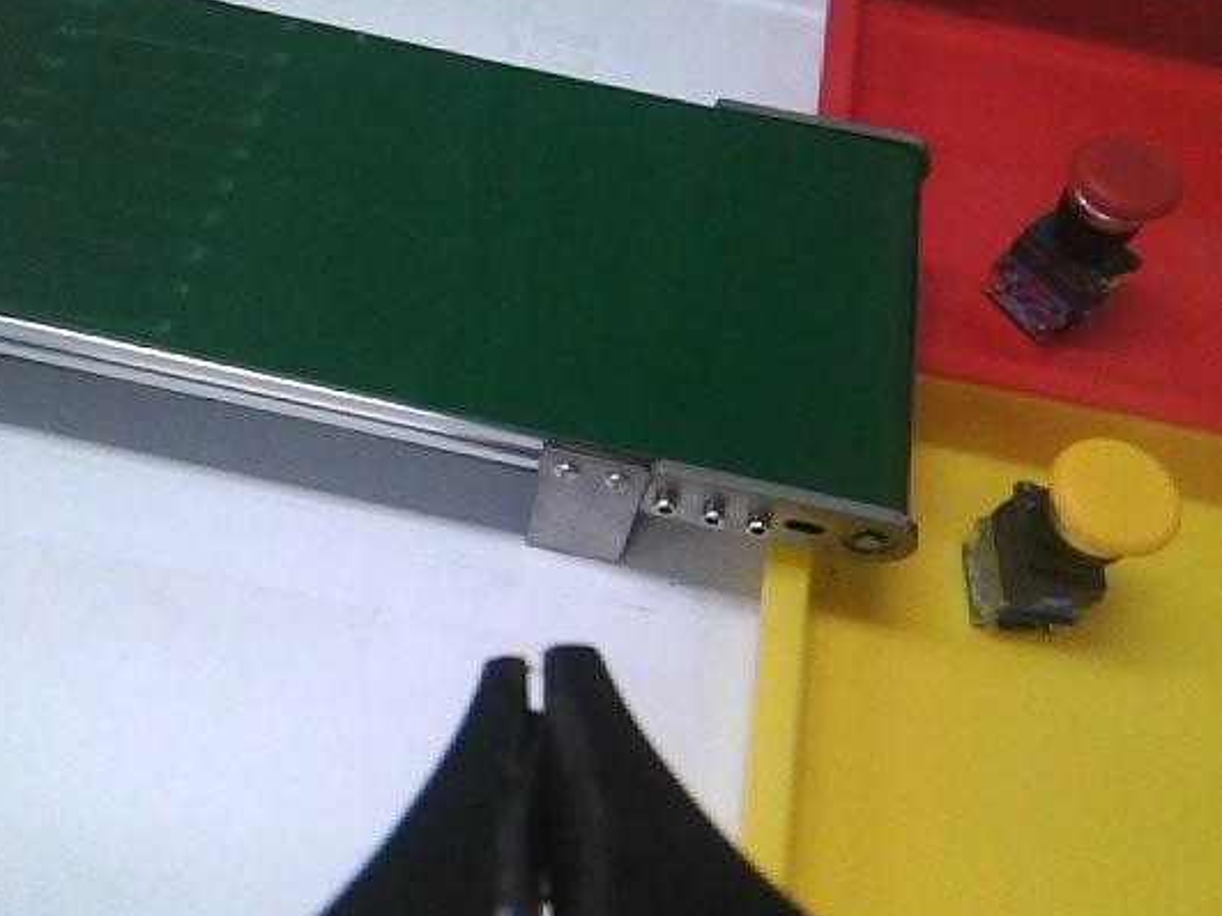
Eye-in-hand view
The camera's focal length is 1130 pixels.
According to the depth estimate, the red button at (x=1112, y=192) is 391 mm from the camera.
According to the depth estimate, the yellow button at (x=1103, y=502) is 331 mm from the camera.
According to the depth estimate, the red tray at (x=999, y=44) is 541 mm from the camera.
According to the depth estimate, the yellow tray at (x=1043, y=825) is 358 mm from the camera.
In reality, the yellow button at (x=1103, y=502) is 37 mm wide.
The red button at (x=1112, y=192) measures 37 mm across.
